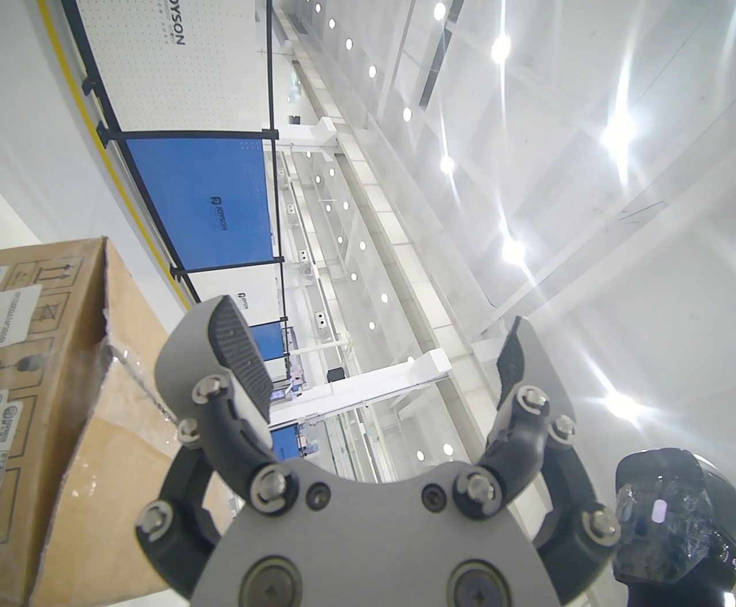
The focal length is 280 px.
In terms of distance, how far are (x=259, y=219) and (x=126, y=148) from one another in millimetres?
1098

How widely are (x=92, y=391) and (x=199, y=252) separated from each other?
10.336 feet

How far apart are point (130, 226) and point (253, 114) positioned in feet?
4.217

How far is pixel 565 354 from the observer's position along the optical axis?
4.298m

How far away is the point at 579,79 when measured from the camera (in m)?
3.384

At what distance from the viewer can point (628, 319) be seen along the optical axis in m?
3.546

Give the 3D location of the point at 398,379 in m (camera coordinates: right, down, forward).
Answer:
(0.516, 1.686, 6.079)

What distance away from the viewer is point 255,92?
182.6 cm

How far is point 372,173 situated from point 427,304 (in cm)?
415.7

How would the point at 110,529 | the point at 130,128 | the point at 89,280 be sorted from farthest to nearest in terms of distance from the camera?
the point at 130,128, the point at 89,280, the point at 110,529

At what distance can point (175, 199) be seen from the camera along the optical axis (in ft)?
7.378

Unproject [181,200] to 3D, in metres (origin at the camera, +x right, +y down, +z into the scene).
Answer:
(-1.651, -0.879, 2.266)

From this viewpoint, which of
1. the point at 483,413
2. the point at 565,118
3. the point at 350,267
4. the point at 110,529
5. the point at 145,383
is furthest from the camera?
the point at 350,267

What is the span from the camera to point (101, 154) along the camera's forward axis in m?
1.704

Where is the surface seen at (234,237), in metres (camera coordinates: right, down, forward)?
(-1.438, -0.679, 2.767)

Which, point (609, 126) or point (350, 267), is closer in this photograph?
point (609, 126)

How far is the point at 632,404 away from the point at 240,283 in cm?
549.3

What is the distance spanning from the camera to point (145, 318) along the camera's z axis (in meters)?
0.253

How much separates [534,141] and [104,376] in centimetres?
538.3

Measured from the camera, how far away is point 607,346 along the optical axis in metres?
3.831

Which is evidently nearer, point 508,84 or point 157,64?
point 157,64

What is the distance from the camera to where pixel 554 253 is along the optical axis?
167.86 inches

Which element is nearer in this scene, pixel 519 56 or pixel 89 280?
pixel 89 280
